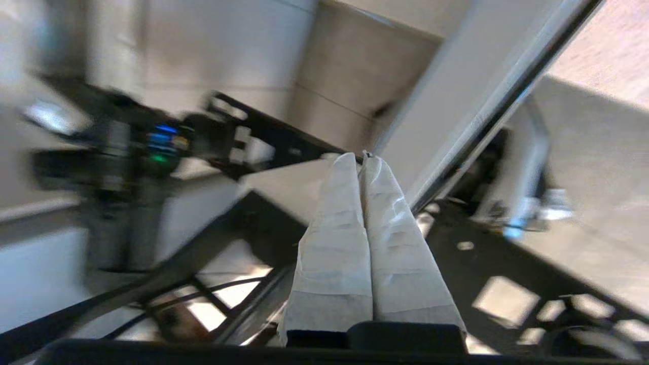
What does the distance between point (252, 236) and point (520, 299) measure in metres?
0.36

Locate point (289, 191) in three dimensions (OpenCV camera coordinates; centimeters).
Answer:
(-3.9, 0.8, 34.9)

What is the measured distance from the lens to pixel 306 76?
1462 millimetres

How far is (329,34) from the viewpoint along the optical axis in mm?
1346

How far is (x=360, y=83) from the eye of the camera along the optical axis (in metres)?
1.33

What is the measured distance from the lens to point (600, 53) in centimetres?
32.3

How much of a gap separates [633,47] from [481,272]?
29.7 centimetres

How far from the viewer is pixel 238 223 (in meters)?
0.33

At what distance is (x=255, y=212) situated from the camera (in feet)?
1.06

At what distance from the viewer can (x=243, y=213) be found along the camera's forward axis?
329 mm

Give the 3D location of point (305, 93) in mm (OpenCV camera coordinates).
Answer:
(-95, -418, 1491)

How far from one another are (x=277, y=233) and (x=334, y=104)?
46.81 inches

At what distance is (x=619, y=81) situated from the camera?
12.69 inches

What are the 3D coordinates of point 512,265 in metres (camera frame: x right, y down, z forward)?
(0.244, 0.106, 0.421)

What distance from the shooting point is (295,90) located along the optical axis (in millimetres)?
1528
